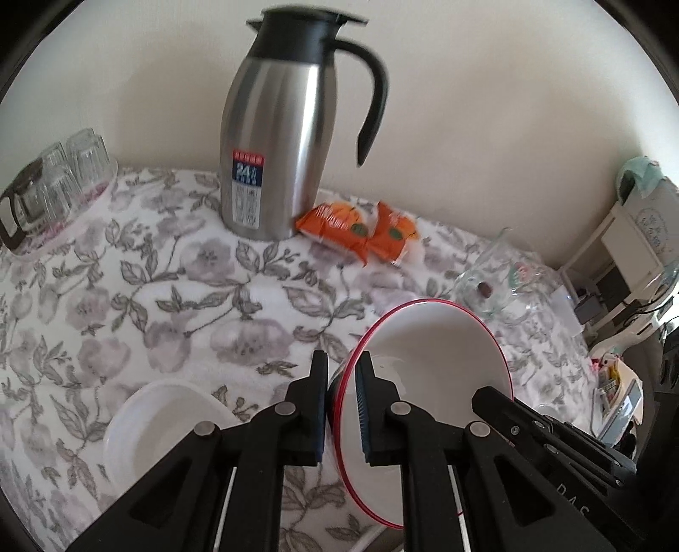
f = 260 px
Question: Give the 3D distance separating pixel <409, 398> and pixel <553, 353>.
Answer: 384 mm.

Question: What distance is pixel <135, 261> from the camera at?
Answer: 242 mm.

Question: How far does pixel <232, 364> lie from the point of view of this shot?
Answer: 218 mm.

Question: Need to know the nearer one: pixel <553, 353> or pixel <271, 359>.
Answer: Pixel <271, 359>.

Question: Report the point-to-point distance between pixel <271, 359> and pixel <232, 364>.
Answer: 37 mm.

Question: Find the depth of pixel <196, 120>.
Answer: 308 mm.

